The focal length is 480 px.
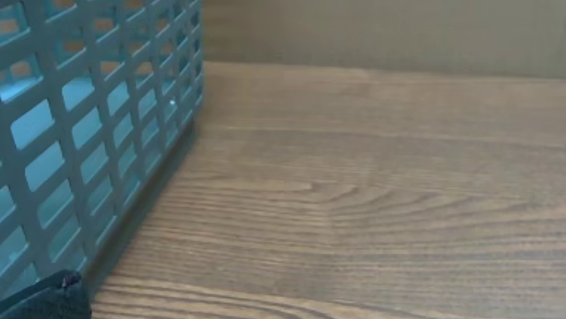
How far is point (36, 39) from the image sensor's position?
215 mm

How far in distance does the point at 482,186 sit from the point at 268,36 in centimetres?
34.9

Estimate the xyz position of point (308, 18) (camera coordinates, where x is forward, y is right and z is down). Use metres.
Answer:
(0.592, 0.032, -0.177)

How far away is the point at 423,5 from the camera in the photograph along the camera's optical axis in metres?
0.55

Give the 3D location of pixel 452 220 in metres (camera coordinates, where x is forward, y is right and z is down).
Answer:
(0.354, 0.128, 0.046)

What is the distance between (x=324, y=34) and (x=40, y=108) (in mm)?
417

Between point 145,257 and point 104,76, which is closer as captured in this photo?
point 104,76

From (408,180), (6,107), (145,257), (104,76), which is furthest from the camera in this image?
(408,180)

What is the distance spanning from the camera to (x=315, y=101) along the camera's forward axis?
0.53 meters

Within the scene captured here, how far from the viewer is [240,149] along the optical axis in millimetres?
458

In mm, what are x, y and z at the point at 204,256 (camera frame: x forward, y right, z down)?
(346, -53, 67)

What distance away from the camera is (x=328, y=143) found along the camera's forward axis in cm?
45.5

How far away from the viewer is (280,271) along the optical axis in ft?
1.08

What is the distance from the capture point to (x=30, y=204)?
9.02 inches

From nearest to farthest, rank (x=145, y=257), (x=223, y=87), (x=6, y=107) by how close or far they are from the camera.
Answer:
(x=6, y=107)
(x=145, y=257)
(x=223, y=87)

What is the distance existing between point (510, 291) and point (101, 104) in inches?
10.66

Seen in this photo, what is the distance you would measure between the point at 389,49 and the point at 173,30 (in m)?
0.32

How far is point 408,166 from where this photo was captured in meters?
0.41

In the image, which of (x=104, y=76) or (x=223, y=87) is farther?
(x=223, y=87)

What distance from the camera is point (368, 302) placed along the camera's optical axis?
0.30 meters

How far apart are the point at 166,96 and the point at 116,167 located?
0.283 feet

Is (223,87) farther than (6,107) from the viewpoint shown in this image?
Yes

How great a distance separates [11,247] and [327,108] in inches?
13.46
